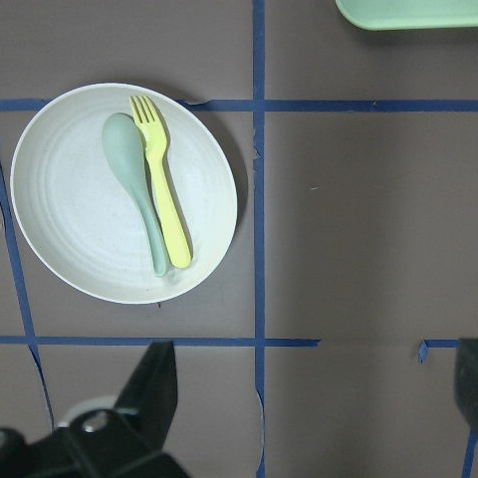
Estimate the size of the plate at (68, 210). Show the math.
Physical span ≈ 19.8 cm
Opposite edges: (40, 111), (206, 277)
Span in the image = √((206 - 40)² + (277 - 111)²) = 235 px
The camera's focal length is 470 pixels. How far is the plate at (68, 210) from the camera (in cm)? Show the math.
Distance = focal length × physical span / span in the image = 470 × 19.8 / 235 = 39.6 cm
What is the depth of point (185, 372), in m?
0.500
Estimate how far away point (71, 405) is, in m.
0.517
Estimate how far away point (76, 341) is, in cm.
48.9
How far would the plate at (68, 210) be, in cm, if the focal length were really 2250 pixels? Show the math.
Distance = focal length × physical span / span in the image = 2250 × 19.8 / 235 = 189.6 cm
